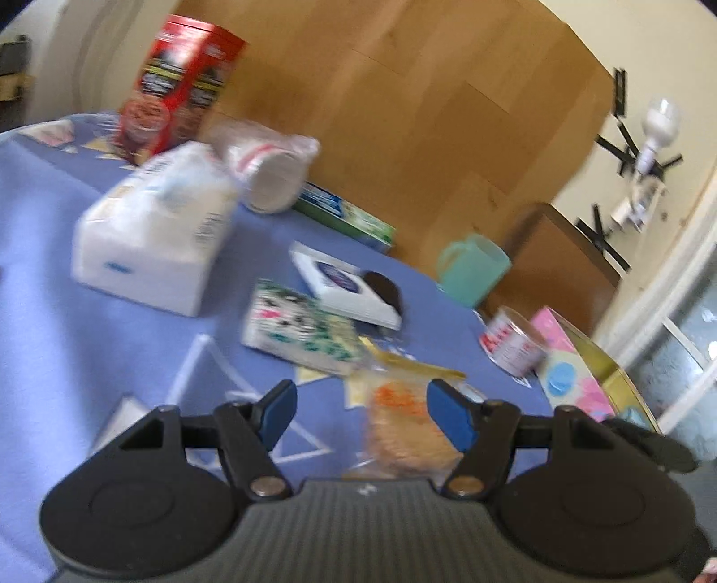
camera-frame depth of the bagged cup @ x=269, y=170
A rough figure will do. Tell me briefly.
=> 34 centimetres, roughly.
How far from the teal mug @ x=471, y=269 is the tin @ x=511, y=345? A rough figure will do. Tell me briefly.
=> About 16 centimetres, straight-line.
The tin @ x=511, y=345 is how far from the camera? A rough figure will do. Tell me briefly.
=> 37 centimetres from the camera.
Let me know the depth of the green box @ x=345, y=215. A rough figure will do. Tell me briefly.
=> Maybe 46 centimetres.
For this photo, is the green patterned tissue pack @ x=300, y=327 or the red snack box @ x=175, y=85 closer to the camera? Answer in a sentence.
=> Pretty sure it's the green patterned tissue pack.
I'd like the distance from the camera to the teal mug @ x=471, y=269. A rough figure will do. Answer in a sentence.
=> Its depth is about 49 centimetres.
